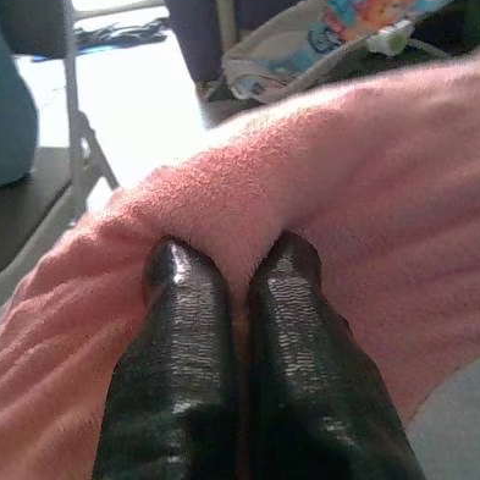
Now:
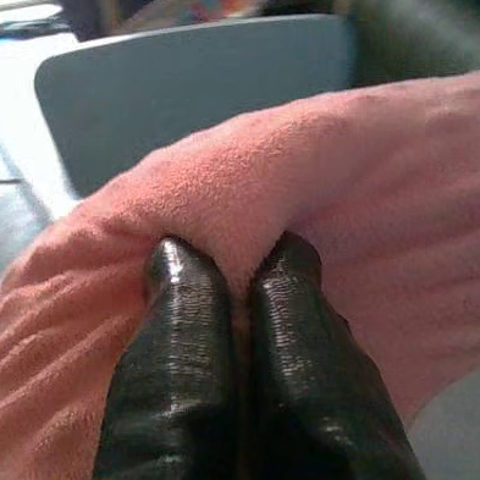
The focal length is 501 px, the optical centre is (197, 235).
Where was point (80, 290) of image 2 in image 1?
moved
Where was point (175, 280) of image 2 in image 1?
moved
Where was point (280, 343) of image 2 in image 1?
on the gripper
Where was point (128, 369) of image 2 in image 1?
on the gripper
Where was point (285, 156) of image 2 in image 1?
moved
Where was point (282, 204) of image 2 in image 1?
moved
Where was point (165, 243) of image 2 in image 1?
moved
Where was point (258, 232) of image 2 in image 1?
moved
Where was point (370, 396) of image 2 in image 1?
on the gripper
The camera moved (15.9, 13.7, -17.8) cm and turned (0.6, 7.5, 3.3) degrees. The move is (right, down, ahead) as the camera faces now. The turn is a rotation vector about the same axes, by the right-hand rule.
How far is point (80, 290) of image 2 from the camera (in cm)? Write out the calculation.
In image 1: it moved, so can't triangulate
Depth by eye ~ 10.6 cm
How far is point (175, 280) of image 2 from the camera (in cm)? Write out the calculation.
In image 1: it moved, so can't triangulate
Depth by eye ~ 7.7 cm
